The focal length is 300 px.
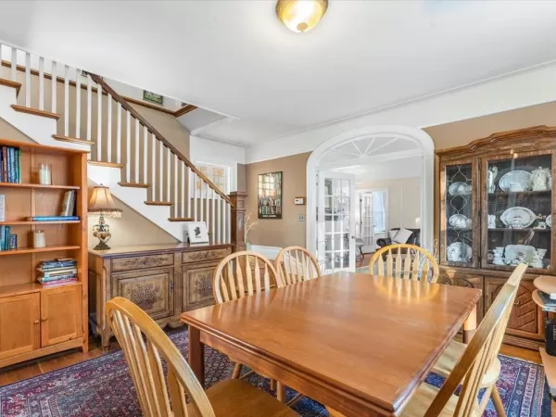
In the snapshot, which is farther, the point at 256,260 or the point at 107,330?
the point at 107,330

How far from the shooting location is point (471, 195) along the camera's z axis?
3.16m

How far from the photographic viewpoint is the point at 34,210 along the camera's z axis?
251cm

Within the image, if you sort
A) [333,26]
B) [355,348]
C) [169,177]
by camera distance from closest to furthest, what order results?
[355,348] < [333,26] < [169,177]

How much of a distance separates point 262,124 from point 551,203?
3423 millimetres

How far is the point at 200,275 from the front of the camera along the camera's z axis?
3222 mm

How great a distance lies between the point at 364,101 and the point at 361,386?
3.49 m

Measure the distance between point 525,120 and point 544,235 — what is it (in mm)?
1153

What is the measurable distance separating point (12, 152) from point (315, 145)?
3759 mm

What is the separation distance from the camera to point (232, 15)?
2.06 metres

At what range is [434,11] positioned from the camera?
2.09 meters

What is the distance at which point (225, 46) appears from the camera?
96.3 inches

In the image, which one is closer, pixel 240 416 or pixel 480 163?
pixel 240 416

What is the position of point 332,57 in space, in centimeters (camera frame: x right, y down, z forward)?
(47, -133, 265)

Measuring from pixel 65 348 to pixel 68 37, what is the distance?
255cm

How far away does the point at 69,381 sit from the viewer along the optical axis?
2.05m

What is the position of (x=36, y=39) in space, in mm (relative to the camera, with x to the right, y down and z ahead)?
(-1956, -1367, 2277)

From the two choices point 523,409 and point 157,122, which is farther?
point 157,122

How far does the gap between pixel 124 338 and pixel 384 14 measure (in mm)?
2438

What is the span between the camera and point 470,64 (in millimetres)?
2860

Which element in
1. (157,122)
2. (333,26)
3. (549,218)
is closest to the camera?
(333,26)

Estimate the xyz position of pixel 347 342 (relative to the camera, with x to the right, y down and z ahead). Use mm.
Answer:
(250, 486, 1097)

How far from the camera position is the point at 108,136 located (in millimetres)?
3204
